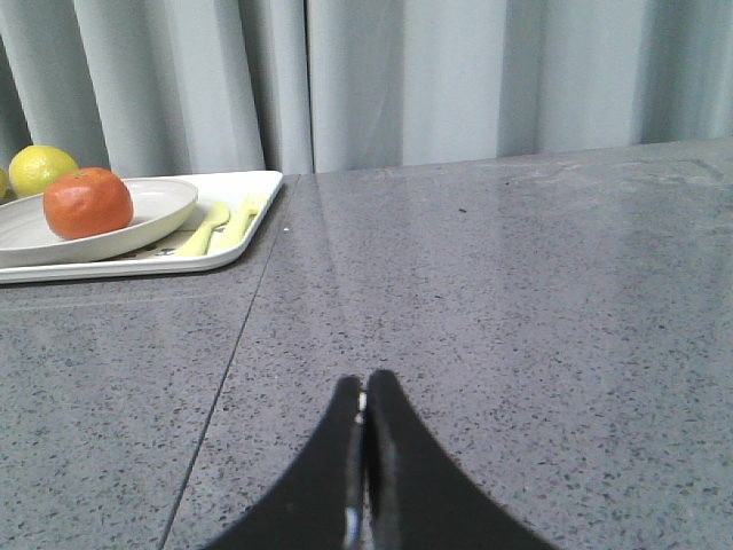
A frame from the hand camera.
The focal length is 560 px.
the spot at (318, 446) distance from lens = 0.085 m
camera range to the spot at (192, 230) = 0.526 m
farthest of the spot at (473, 46) and the spot at (417, 259) = the spot at (473, 46)
the spot at (619, 37) depth from viewpoint = 0.662 m
